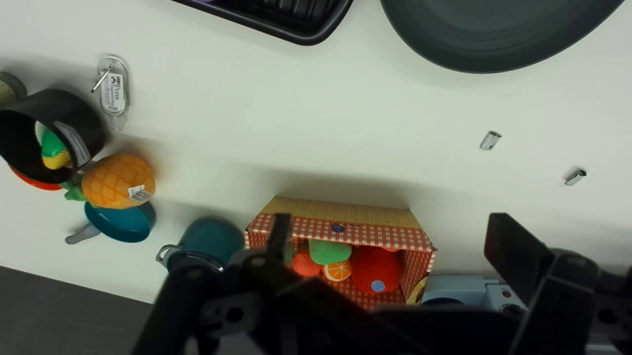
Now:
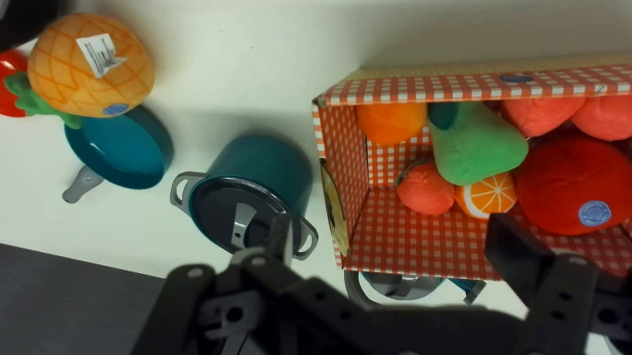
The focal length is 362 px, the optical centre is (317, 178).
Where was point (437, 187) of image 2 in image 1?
[311, 263]
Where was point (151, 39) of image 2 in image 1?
[155, 164]
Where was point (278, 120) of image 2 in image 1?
[226, 213]
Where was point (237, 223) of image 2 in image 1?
hidden
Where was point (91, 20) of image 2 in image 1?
[127, 164]
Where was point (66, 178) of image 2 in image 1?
[71, 227]
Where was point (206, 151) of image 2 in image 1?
[178, 222]
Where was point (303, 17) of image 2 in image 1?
[246, 170]
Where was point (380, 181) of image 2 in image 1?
hidden
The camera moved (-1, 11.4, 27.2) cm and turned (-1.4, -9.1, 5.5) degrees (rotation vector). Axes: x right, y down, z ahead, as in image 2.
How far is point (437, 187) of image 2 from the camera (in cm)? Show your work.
In image 1: (311, 263)
Lens distortion: small
With the camera's turn undone = (311, 263) rotated by (1.4, 9.1, -5.5) degrees = (376, 252)
Parallax in y = 252 - 187 = 65 px
Pixels from centre = 252 - 178 = 74 px
Depth = (focal length * move down - pixels from centre * move ahead) / parallax = (362 * 11.4 - 74 * 27.2) / 65 = (4126.8 - 2012.8) / 65 = 2114 / 65 = 32.5 cm
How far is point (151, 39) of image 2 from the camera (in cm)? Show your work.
In image 1: (155, 164)
Lens distortion: small
With the camera's turn undone = (155, 164) rotated by (1.4, 9.1, -5.5) degrees = (219, 168)
Parallax in y = 168 - 39 = 129 px
Pixels from centre = 168 - 178 = -10 px
Depth = (focal length * move down - pixels from centre * move ahead) / parallax = (362 * 11.4 - (-10) * 27.2) / 129 = (4126.8 - (-272)) / 129 = 4398.8 / 129 = 34.1 cm
